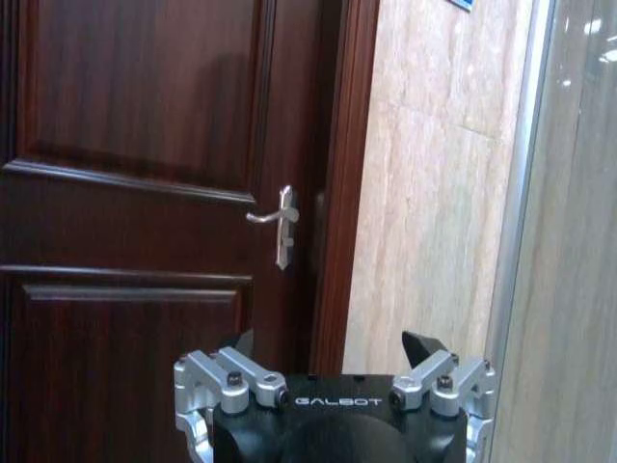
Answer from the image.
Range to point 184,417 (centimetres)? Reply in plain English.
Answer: 15.4 centimetres from the camera.
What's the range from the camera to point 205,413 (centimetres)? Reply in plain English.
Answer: 15.3 centimetres or so.
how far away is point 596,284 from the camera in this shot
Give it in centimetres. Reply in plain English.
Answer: Somewhere near 91.6 centimetres.
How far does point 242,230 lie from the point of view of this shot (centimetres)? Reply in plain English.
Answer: 67.9 centimetres.
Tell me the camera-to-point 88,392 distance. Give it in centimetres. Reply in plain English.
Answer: Roughly 59.6 centimetres.
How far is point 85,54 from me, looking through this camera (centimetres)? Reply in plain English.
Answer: Estimated at 54.6 centimetres.
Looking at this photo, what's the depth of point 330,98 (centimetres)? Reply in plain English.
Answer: The camera is 66.0 centimetres from point 330,98.
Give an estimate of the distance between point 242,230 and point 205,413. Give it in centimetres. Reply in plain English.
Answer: roughly 54.1 centimetres
